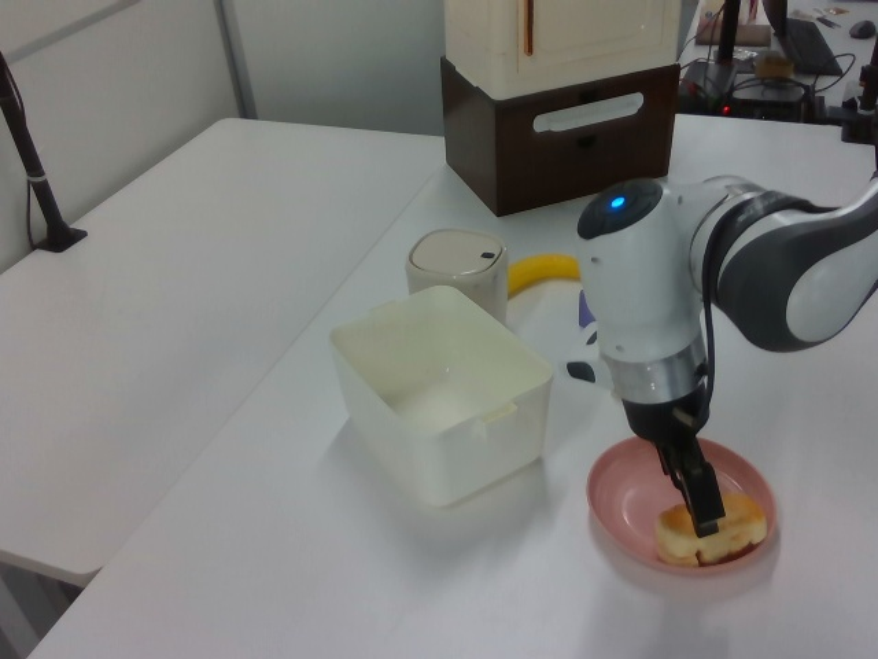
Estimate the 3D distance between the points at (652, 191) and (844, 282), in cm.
15.2
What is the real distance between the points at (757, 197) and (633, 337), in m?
0.145
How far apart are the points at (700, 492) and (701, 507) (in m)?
0.028
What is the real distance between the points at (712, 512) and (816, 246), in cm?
28.0
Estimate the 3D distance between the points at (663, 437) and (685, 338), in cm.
10.8
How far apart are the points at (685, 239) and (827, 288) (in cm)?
11.9
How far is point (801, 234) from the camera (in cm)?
59.1
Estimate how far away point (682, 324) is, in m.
0.684
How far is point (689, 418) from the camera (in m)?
0.736
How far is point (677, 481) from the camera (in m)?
0.775
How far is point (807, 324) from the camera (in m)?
0.593
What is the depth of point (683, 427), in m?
0.740
